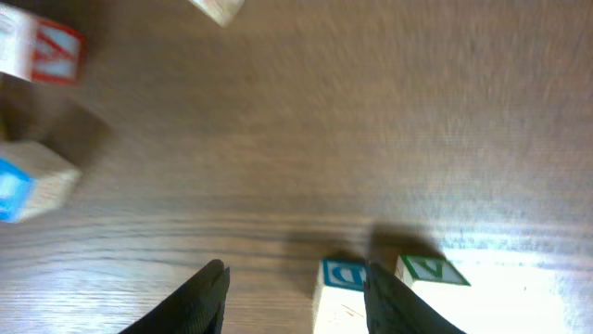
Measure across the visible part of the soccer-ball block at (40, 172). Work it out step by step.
True size: about 4.0 cm
Endpoints: (40, 144), (40, 213)
Size in the image = 213 - 144 = 69 px
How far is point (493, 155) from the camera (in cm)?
16.6
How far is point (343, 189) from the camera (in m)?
0.17
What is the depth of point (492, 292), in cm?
17.8
